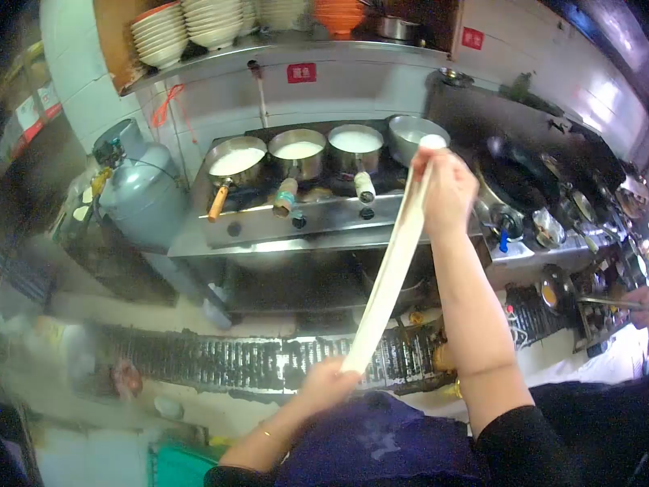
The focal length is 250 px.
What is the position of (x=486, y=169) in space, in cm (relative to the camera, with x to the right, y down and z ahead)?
(73.6, -33.9, 93.7)

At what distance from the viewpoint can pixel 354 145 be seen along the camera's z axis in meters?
0.754

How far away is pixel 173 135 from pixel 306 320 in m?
1.258

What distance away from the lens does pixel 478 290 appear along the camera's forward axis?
0.882 ft

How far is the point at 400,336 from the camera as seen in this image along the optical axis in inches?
51.55

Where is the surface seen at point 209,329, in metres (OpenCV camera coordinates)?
(-0.688, 0.507, 1.316)

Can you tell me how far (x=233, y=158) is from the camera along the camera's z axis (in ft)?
2.520

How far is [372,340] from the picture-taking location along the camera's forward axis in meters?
0.344

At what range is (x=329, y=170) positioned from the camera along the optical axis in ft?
2.599

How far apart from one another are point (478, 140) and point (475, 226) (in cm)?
44.0

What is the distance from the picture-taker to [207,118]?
3.743 ft

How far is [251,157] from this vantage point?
0.767m

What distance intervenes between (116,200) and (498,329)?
117.7 cm

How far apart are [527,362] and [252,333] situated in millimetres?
1658

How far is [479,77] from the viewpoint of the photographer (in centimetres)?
87.2

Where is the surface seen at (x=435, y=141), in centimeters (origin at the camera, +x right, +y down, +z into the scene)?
(15.1, -14.0, 29.9)

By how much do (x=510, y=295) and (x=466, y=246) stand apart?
5.268 ft

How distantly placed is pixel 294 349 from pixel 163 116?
1458 millimetres

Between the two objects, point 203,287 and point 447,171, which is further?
point 203,287
